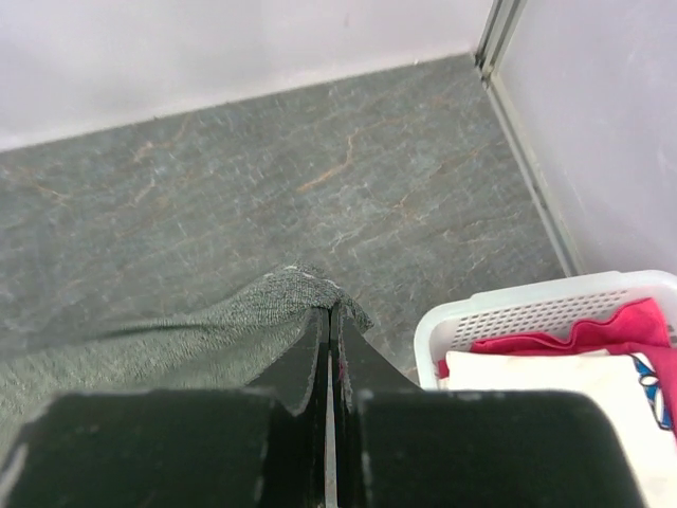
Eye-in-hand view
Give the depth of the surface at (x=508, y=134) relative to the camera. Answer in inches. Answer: 22.1 inches
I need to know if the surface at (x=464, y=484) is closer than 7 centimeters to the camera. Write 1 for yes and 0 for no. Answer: 1
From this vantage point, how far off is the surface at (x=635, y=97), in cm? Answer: 39.3 centimeters
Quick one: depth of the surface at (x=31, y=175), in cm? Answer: 57.3 centimeters
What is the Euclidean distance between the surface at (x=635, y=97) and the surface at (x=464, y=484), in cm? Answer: 48.7 centimeters
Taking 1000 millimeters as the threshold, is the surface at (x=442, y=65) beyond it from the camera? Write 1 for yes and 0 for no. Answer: 0
